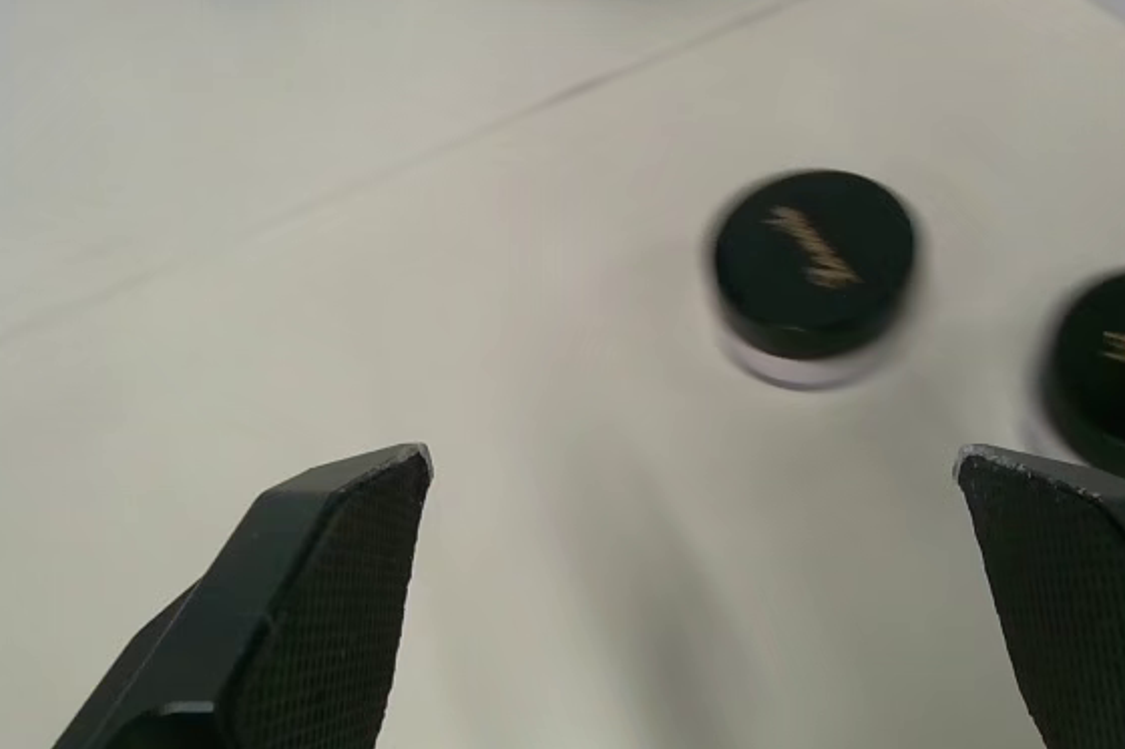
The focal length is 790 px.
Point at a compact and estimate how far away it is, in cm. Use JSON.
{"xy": [814, 252], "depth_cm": 19.0}
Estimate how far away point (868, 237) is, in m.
0.189
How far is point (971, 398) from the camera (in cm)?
18.4
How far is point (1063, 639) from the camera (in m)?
0.078
